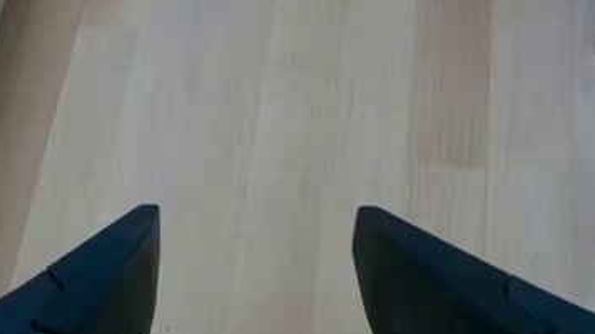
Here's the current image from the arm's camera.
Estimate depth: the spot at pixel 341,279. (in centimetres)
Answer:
32.7 cm or so.
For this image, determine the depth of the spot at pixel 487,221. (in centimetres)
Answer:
About 33.7 cm.
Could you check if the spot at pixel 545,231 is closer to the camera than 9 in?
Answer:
no
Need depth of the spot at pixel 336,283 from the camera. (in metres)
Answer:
Close to 0.326 m.
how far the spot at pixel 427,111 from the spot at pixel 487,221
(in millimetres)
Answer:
Best guess: 75 mm.
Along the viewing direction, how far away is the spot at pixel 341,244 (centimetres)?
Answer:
The depth is 33.2 cm.
